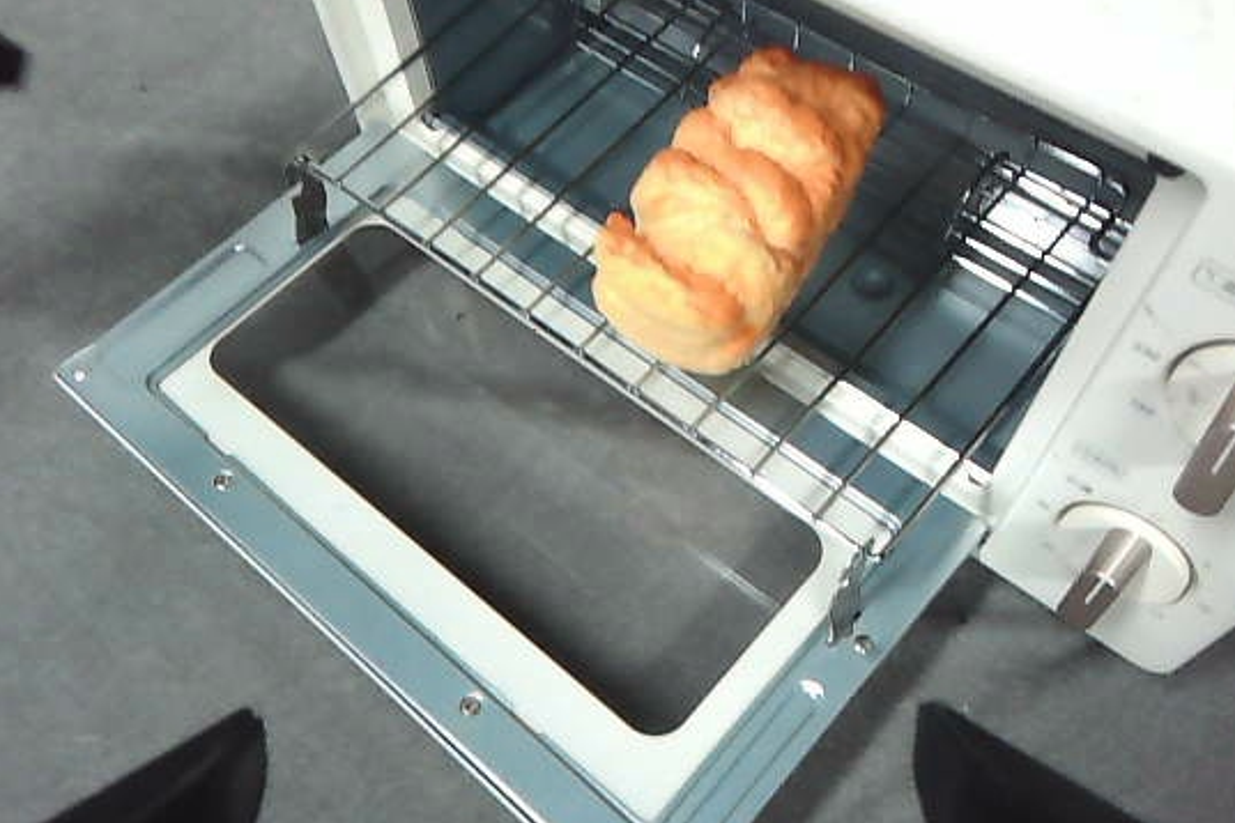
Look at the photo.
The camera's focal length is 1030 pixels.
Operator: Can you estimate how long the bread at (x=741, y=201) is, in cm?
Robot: 10.1 cm
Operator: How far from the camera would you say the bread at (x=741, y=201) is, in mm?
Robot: 307 mm
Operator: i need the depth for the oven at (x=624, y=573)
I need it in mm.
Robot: 380 mm
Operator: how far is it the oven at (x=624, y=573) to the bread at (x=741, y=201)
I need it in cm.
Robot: 14.1 cm
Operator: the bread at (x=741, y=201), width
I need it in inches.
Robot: 2.3 in
